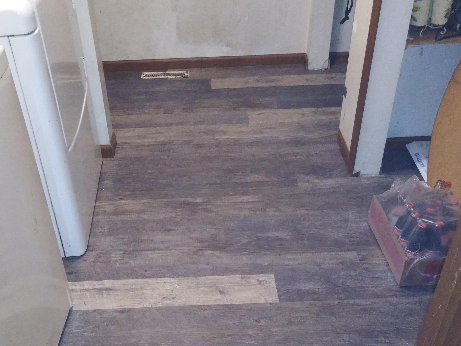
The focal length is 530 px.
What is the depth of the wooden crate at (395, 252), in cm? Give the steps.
Endpoints: (367, 217), (438, 280)
Actual span ≈ 35.8 cm
Apparent span = √((438 - 367)² + (280 - 217)²) = 95 px
Depth = focal length × actual span / apparent span = 530 × 35.8 / 95 = 199.7 cm
